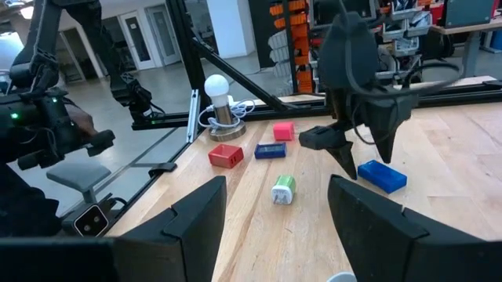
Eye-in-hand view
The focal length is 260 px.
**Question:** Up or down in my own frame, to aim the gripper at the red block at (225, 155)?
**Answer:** down

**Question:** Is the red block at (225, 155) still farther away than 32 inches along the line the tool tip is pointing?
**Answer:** no

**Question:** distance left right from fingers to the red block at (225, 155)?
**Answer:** left by 2.5 inches

